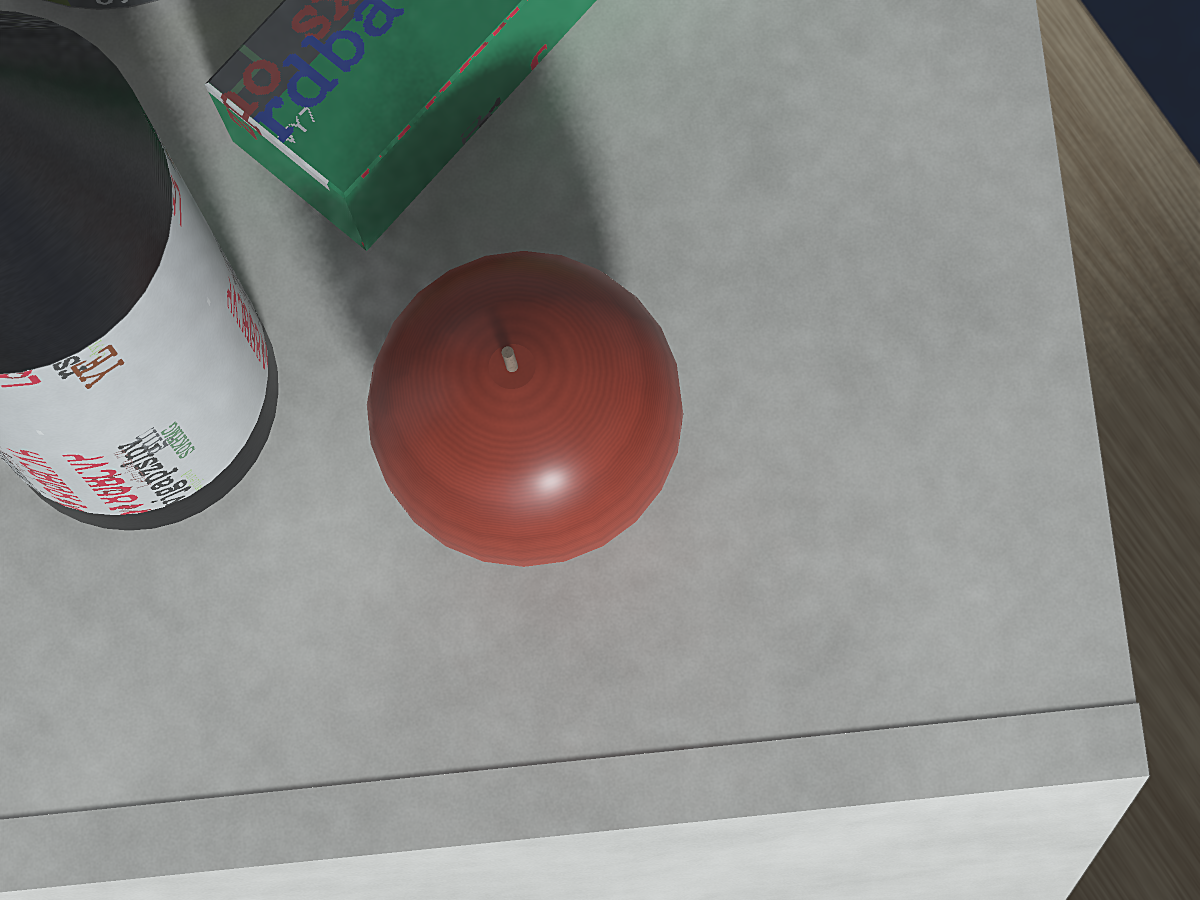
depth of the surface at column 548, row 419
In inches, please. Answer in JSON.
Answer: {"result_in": 25.1}
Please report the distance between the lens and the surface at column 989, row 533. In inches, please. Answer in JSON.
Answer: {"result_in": 27.1}
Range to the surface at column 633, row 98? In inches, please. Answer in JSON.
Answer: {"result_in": 28.4}
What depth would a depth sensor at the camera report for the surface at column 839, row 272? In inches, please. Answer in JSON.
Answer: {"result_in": 27.8}
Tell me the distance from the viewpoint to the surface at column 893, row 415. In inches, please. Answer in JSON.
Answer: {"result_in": 27.4}
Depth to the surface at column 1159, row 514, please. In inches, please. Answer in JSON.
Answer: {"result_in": 49.3}
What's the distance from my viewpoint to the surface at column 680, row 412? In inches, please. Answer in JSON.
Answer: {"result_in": 26.1}
